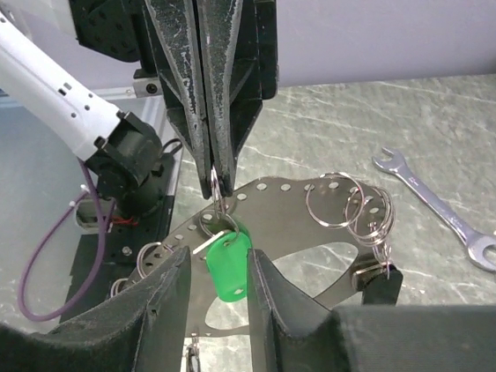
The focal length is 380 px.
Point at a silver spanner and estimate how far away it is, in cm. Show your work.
Location: (477, 241)
Endpoints: (381, 159), (485, 250)
Size in pixels = √((485 - 381)² + (250 - 159)²) = 138 px
Physical size ≈ 18.4 cm
Distance from the camera = focal length × physical size / size in pixels = 380 × 18.4 / 138 = 50.7 cm
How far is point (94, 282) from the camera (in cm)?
50.2
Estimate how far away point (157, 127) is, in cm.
66.9
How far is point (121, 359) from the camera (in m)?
0.059
